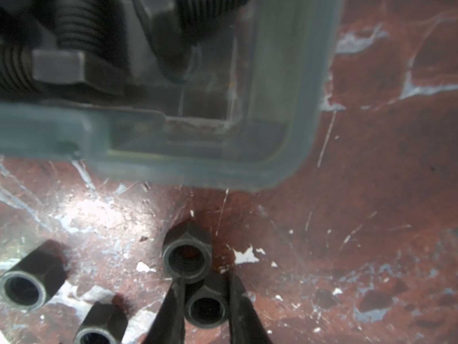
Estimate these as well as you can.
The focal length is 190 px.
If I tell you to grab whichever is farther left in the image, which do you take, the dark hex nut at <187, 240> or the black hex nut at <31, 282>? The black hex nut.
If the black hex nut at <31, 282> and the dark hex nut at <187, 240> were accidentally swapped, on which side of the black hex nut at <31, 282> would the dark hex nut at <187, 240> then be, left or right? Left.
